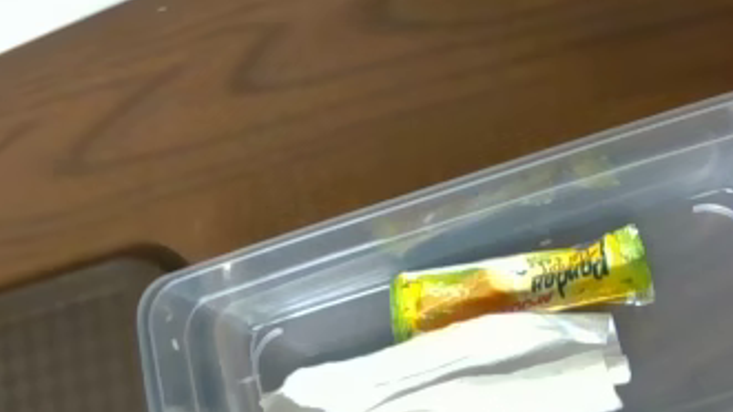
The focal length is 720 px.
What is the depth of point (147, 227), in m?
0.467
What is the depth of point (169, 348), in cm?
35.5
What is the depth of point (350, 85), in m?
0.445
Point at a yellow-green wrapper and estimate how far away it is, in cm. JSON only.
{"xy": [590, 273], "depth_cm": 36.3}
